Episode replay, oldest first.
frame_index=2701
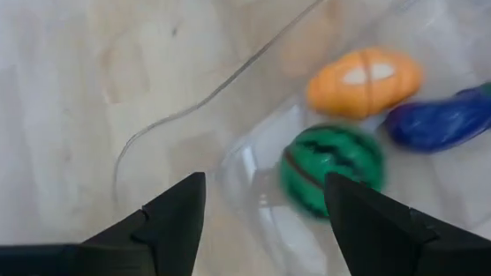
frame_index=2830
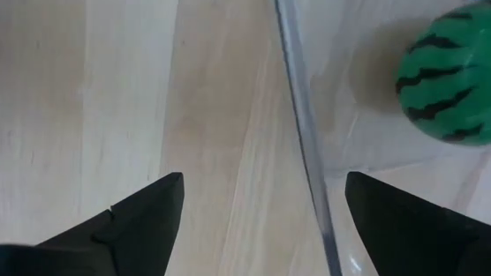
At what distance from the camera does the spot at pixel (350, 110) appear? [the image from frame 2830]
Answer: 17 centimeters
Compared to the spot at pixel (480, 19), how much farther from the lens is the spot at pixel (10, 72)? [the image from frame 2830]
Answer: 5 centimeters
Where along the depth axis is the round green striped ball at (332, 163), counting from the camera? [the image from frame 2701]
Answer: 17 centimeters
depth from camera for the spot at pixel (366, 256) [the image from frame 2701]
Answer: 8 centimeters
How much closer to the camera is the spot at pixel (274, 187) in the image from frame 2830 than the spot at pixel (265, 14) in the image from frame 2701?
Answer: 5 centimeters
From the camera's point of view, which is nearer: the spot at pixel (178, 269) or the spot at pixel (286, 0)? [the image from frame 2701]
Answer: the spot at pixel (178, 269)
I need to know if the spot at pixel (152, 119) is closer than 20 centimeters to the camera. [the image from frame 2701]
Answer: no
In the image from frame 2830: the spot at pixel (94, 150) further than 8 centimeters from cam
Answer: yes
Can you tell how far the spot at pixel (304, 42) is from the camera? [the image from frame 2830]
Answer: 15 centimeters
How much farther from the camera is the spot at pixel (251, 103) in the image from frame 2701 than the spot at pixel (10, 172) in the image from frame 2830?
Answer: 6 centimeters
